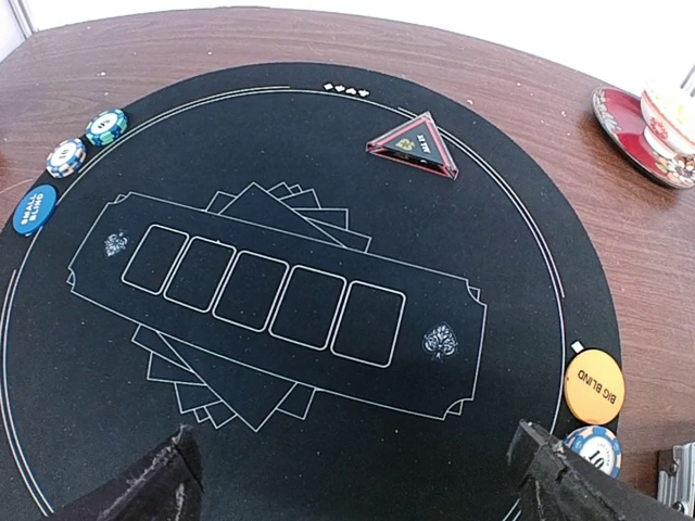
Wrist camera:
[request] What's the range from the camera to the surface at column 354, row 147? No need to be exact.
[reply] The surface at column 354, row 147 sits about 271 mm away.
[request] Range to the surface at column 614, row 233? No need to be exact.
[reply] I'd estimate 252 mm.
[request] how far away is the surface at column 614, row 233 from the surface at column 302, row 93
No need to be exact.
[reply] Close to 293 mm.
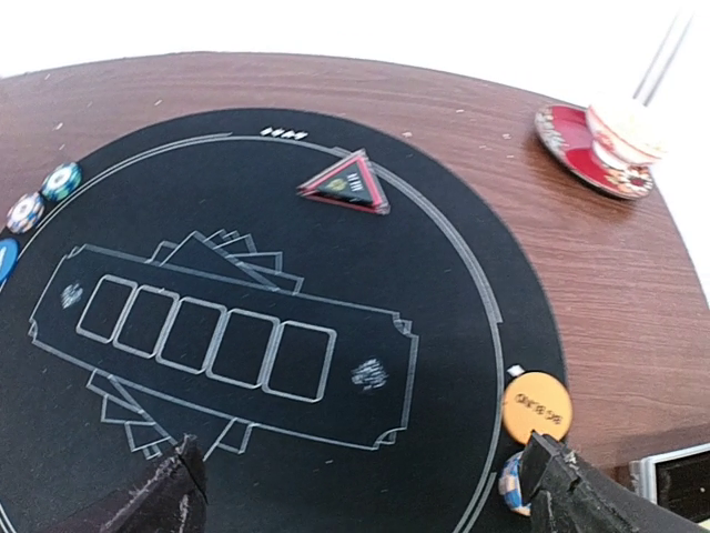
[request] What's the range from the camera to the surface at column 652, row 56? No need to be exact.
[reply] The surface at column 652, row 56 sits about 369 mm away.
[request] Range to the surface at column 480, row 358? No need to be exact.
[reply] I'd estimate 224 mm.
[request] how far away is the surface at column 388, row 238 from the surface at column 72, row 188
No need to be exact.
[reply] Close to 291 mm.
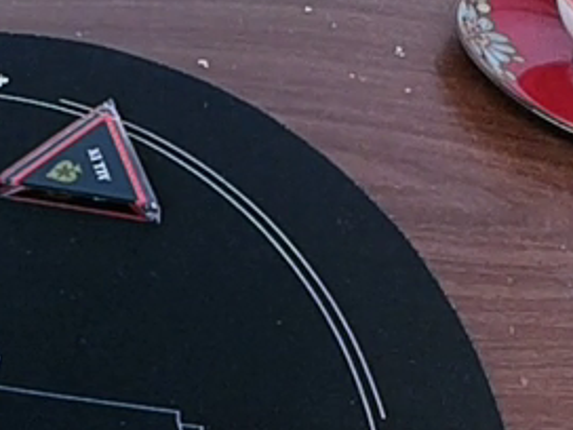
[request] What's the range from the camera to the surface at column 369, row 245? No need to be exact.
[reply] The surface at column 369, row 245 sits about 290 mm away.
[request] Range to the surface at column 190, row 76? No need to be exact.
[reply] I'd estimate 343 mm.
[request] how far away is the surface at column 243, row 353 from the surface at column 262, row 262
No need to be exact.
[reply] Close to 41 mm.
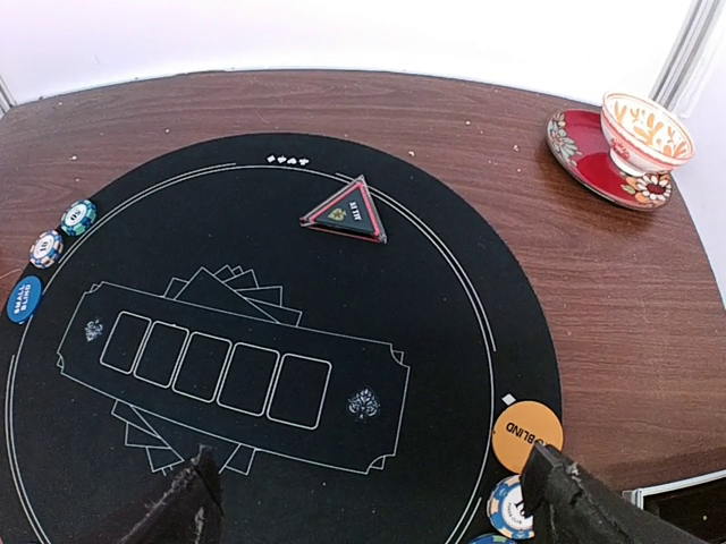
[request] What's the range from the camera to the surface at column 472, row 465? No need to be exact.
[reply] The surface at column 472, row 465 sits about 208 mm away.
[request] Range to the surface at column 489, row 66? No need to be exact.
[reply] I'd estimate 444 mm.
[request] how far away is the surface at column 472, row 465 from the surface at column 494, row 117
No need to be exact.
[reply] Close to 353 mm.
